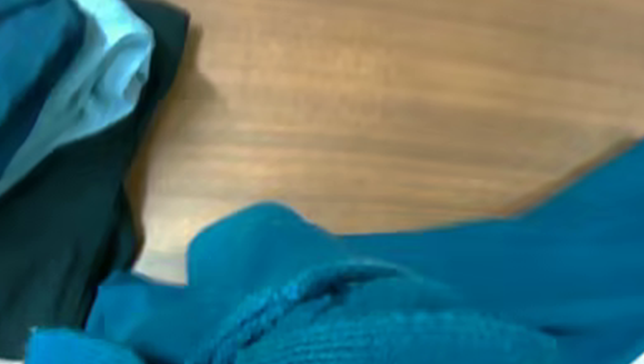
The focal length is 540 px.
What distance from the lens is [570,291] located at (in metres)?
0.38

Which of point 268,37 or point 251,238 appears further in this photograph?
point 268,37

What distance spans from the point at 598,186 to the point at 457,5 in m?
0.20

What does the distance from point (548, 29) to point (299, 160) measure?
0.862 feet

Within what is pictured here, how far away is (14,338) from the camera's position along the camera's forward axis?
0.35 metres

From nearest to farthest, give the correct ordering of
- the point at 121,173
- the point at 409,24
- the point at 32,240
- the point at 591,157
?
the point at 32,240 → the point at 121,173 → the point at 591,157 → the point at 409,24

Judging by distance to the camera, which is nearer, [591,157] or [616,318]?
[616,318]

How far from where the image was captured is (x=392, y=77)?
0.46m

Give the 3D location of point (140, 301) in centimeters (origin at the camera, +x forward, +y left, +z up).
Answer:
(36.8, 11.7, -7.9)

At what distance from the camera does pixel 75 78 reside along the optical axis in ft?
1.17

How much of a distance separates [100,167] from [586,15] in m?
0.44

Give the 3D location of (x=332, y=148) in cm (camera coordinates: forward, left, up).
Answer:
(43.1, -1.0, 2.6)

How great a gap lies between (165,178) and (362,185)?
0.15m

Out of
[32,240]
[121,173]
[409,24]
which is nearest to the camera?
[32,240]

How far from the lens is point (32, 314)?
35.4cm

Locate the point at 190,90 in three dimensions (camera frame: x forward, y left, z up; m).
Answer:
(0.444, 0.101, 0.071)

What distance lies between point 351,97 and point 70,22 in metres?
0.20

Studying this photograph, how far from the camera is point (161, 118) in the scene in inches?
17.11

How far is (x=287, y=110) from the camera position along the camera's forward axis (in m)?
0.44

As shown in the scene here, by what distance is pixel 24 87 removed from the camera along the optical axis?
0.32 m

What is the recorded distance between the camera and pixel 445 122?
443mm

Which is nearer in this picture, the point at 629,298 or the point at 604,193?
the point at 629,298

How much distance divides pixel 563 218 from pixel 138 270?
321 mm
